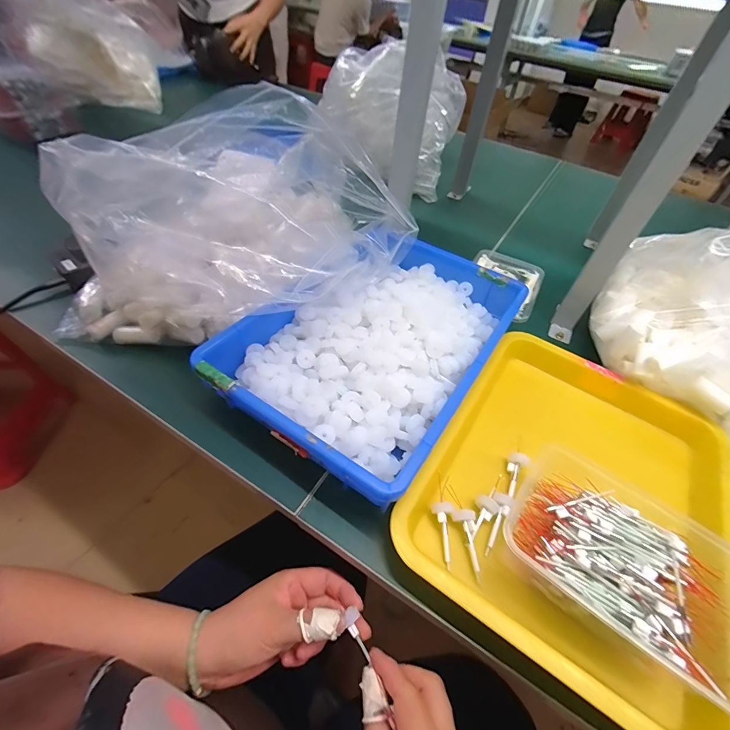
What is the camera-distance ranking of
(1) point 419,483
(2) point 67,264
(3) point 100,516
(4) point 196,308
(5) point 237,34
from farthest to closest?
1. (5) point 237,34
2. (3) point 100,516
3. (2) point 67,264
4. (4) point 196,308
5. (1) point 419,483

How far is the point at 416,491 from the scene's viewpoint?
1.040ft

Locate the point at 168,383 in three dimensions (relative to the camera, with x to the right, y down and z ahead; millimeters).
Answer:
(-223, 21, 413)

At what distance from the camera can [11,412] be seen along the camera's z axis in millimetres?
1072

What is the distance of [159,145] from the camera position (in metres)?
0.38

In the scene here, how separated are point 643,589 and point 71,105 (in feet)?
4.41

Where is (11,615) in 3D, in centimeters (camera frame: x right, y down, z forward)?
(-27.8, 19.7, 28.8)

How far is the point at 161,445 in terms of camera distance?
42.64 inches

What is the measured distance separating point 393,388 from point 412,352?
52mm

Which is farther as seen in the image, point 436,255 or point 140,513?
point 140,513

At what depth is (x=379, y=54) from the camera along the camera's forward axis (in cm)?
70.2

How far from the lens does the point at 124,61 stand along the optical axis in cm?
100.1

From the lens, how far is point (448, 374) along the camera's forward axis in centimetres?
39.6

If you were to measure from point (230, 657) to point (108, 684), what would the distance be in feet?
0.27

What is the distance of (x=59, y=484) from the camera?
100.7 centimetres

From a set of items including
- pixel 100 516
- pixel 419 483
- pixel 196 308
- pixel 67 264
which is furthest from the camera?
pixel 100 516

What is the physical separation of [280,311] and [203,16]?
141.4 cm

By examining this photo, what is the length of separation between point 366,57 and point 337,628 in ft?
3.06

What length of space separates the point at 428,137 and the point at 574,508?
2.475 feet

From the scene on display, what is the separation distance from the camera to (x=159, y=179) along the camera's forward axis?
1.266 feet

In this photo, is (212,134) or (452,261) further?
(452,261)

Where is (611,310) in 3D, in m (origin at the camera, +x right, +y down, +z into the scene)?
(0.302, -0.067, 0.440)

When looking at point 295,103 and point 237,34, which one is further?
point 237,34
